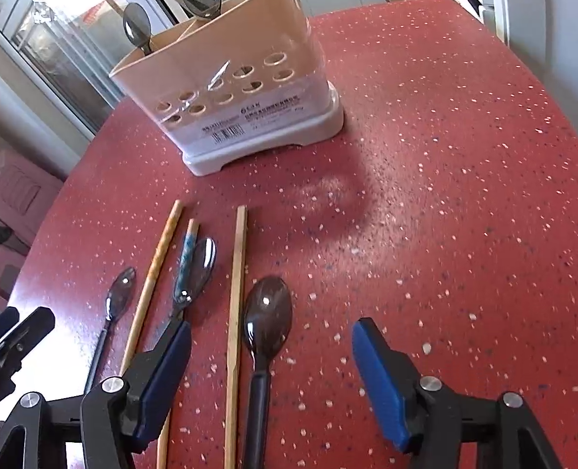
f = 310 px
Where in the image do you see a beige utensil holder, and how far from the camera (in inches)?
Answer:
229,97, 8.3 inches
